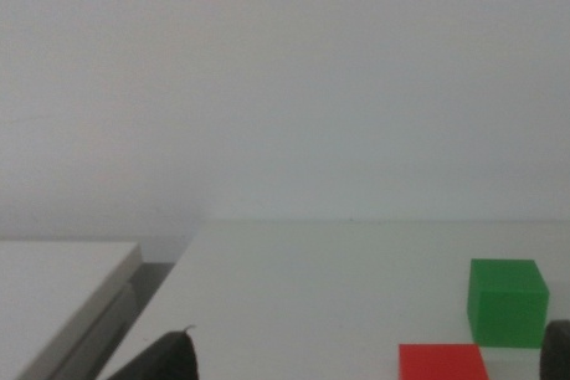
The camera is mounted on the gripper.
Operator: How far should the end effector advance along its axis to be level with the green cube seen at (508, 291), in centimetres?
Robot: 26.3
Operator: My fingers vs the green cube seen at (508, 291): how far apart, left to right, in centimetres?
Robot: 11.2 right
